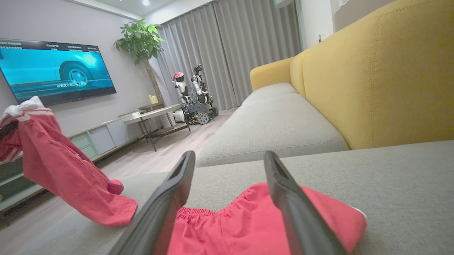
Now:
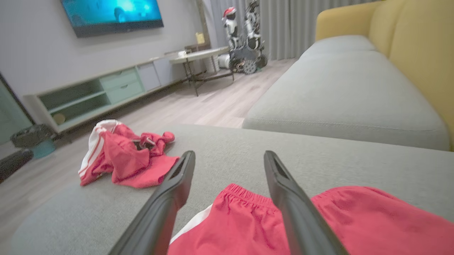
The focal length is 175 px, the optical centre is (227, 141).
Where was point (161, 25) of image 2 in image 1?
[114, 92]
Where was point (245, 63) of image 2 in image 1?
[198, 115]
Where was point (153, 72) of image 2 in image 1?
[107, 135]
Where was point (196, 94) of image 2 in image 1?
[154, 149]
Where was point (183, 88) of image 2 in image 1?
[140, 146]
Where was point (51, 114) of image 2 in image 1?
out of view
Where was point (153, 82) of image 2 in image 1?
[107, 144]
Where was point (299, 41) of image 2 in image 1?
[241, 93]
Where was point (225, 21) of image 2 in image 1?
[176, 83]
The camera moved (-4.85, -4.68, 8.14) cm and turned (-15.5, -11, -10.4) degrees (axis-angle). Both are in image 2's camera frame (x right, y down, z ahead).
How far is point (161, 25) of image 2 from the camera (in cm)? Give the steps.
In image 1: (114, 92)
Lens distortion: small
Without the rotation = (114, 92) rotated by (15.5, 11, 10.4) degrees = (161, 25)
Disparity in x = 161 - 161 = 0 px, too small to triangulate
Depth by eye ≈ 252.4 cm
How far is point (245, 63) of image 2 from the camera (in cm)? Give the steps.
In image 1: (198, 115)
Lens distortion: small
Without the rotation = (198, 115) rotated by (15.5, 11, 10.4) degrees = (241, 62)
Disparity in x = 241 - 245 = -4 px, too small to triangulate
Depth by eye ≈ 273.2 cm
